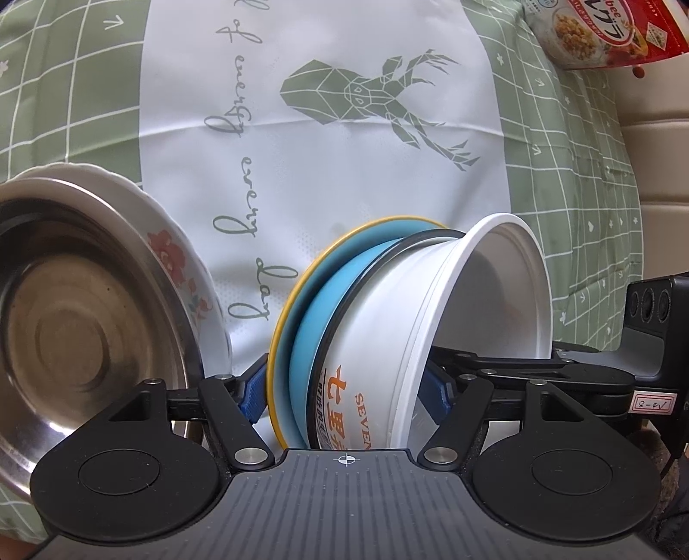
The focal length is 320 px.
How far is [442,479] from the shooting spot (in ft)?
0.17

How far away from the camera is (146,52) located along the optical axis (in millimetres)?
132

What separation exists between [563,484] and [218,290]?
0.18 metres

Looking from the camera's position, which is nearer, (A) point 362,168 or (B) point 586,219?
(A) point 362,168

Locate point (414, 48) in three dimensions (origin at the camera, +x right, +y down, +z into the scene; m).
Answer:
(0.059, -0.200, 0.214)

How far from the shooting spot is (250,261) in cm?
17.9

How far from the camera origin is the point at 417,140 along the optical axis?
22.1 centimetres

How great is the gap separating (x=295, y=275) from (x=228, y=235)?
4.7cm

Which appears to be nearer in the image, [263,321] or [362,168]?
[263,321]

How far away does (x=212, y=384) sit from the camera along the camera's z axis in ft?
0.30

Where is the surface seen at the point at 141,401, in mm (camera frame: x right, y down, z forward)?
(-61, 35, 77)

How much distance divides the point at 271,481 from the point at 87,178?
0.455 feet

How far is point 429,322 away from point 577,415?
5.1cm

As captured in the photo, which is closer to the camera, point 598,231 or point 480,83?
point 480,83

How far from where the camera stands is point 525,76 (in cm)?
28.2

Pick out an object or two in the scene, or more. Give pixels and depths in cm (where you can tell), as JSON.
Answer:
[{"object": "white bowl", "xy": [387, 344]}, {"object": "flowered dish", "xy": [181, 258], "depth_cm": 13.4}, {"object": "blue plate", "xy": [310, 327]}, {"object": "tablecloth", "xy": [327, 181], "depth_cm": 19.5}]

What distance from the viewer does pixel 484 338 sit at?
0.17 metres

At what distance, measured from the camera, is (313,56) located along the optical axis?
18.1 cm
